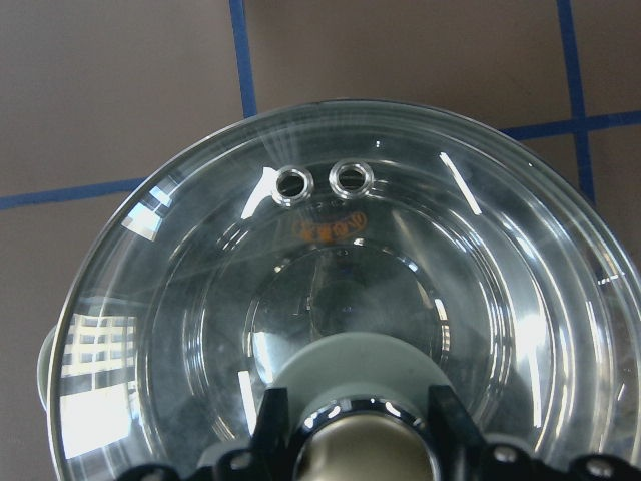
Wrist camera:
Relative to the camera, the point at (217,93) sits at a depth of 13.6 inches.
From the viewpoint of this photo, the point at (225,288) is 10.1 inches away.
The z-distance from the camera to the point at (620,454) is 7.2 inches.
